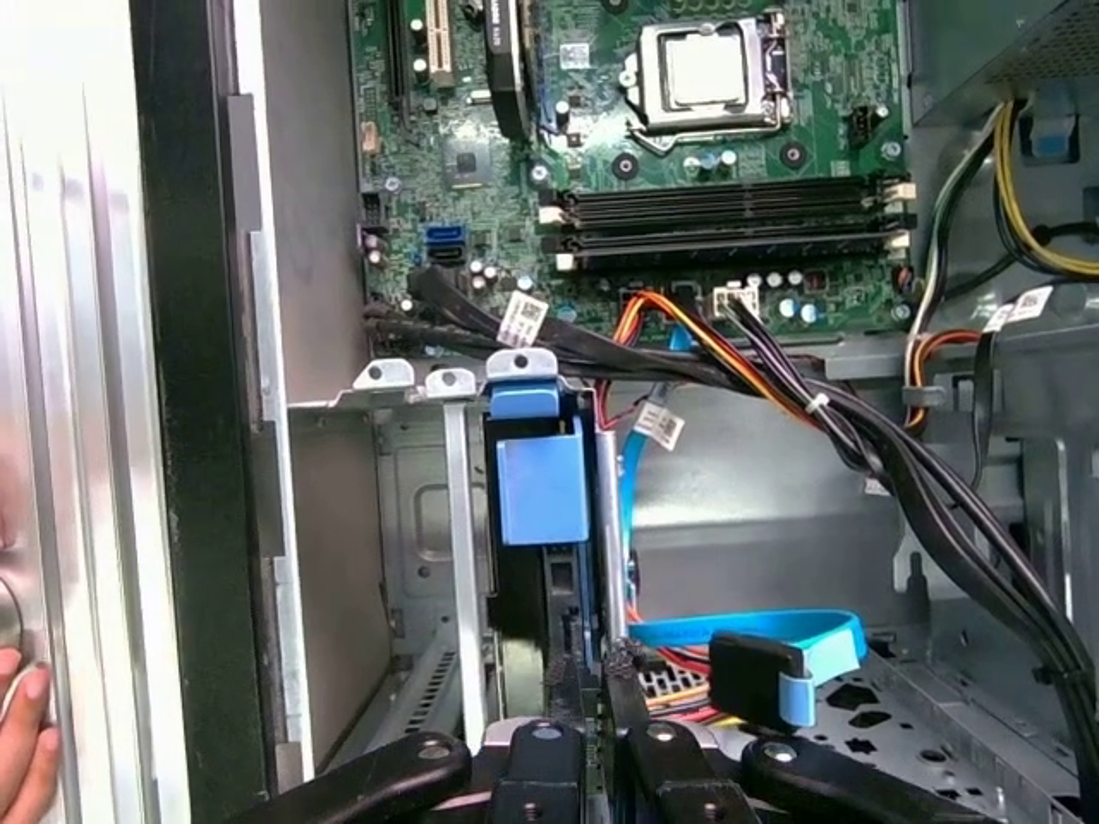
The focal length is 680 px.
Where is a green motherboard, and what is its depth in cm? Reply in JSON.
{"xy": [437, 162], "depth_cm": 30.6}
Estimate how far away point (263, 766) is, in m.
0.154
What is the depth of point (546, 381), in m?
0.168
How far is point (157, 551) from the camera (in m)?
0.333
